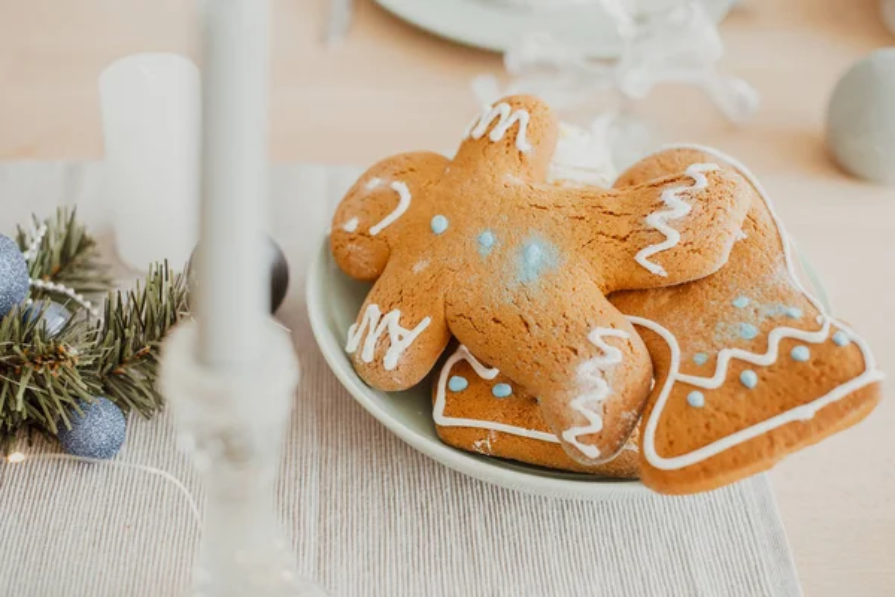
width of the small blue bauble near <94, 430>?

I'd estimate 2.8 cm.

Work out how long the white candle near <152, 155> is.

Around 9.2 cm, longest side.

need width of the white candle near <152, 155>

My estimate is 4.1 cm.

what depth is the small blue bauble near <94, 430> at

It's roughly 58.4 cm from the lens.

